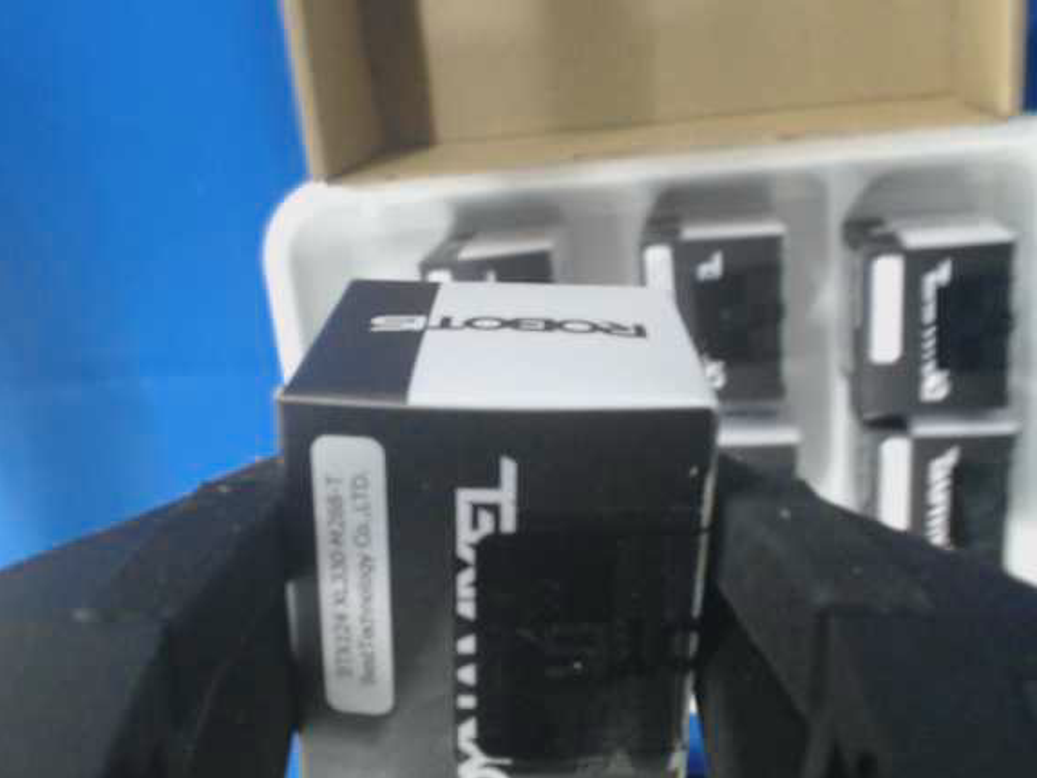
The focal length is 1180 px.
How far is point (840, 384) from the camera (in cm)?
45.0
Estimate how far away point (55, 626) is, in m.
0.086
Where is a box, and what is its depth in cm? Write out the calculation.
Position in the image: (500, 444)
Edge pixels: (292, 546), (703, 546)
Apparent span = 703 - 292 = 411 px
Real span ≈ 4.4 cm
Distance from the camera = focal length · real span / apparent span = 1180 · 4.4 / 411 = 12.6 cm
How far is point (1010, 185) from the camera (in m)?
0.412
